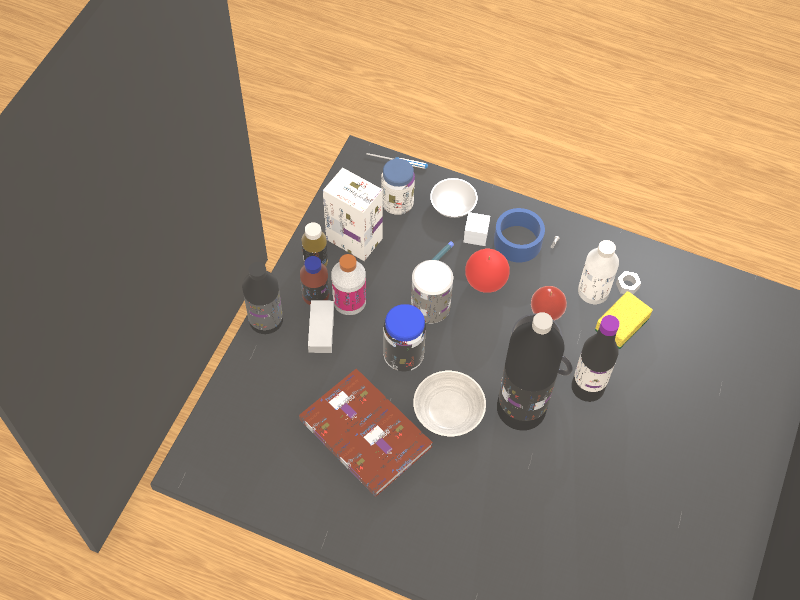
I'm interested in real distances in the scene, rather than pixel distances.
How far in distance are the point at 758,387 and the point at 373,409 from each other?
69.4 centimetres

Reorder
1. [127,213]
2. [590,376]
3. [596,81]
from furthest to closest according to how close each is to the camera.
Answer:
[596,81] → [127,213] → [590,376]

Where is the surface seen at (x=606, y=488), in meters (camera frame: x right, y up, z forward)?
(0.353, -0.322, 1.945)

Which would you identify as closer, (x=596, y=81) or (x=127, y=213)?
(x=127, y=213)

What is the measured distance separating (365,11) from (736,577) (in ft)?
6.94

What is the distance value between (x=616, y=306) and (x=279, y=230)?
1161mm

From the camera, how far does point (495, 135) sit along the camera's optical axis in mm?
3158

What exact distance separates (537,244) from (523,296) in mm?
102

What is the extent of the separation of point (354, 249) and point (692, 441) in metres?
0.71

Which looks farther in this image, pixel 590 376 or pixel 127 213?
pixel 127 213

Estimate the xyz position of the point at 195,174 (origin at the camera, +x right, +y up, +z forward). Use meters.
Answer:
(-0.414, 0.254, 2.306)

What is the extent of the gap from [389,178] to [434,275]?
23.1cm

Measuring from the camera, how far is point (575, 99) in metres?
3.23

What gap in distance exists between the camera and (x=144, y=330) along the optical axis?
233.9 centimetres

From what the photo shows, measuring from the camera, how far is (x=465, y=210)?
2.23 meters

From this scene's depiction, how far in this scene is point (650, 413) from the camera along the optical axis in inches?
79.48

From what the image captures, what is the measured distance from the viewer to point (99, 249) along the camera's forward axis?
2021 mm

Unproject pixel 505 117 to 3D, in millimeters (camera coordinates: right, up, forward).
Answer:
(296, 511, 3191)

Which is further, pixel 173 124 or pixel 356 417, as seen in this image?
pixel 173 124

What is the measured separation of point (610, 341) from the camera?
186.9cm

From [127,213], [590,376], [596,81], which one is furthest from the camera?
[596,81]

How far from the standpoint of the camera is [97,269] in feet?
6.70

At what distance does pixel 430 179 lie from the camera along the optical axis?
2276mm
